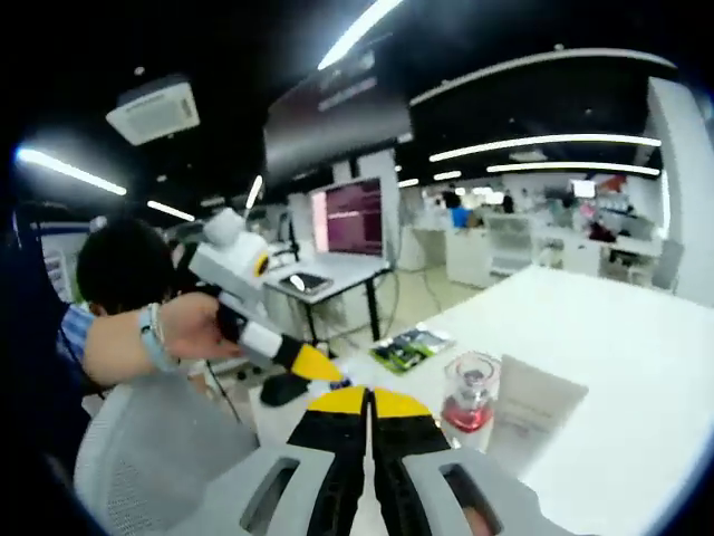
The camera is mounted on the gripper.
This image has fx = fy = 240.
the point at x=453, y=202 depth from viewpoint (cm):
390
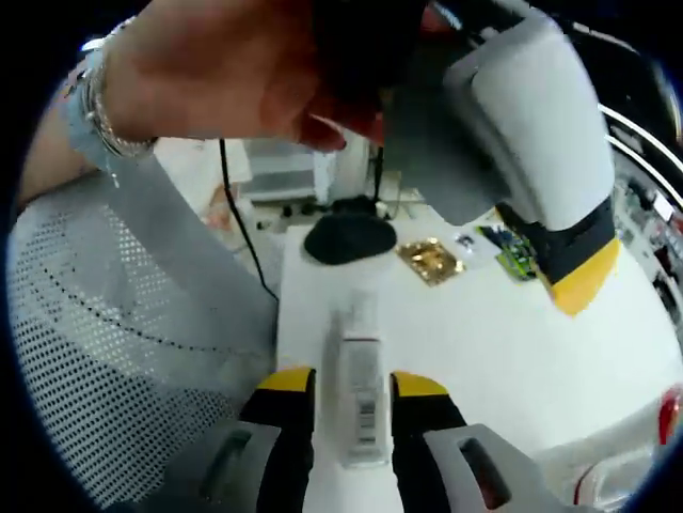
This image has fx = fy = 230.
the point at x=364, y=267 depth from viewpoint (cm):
23
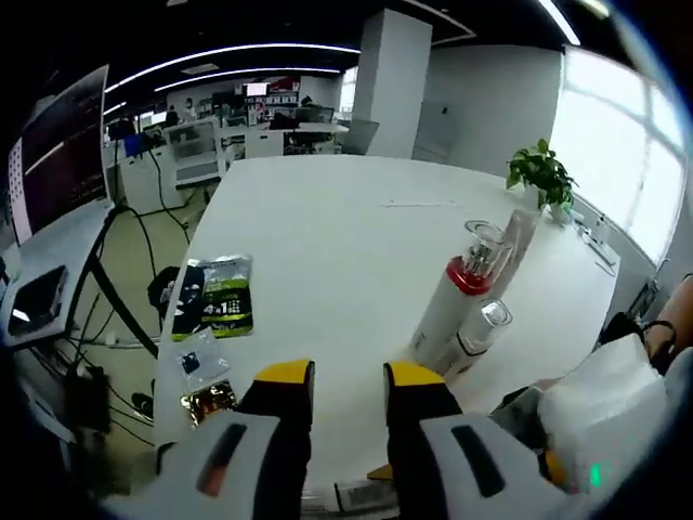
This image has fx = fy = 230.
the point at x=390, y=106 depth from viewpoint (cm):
242
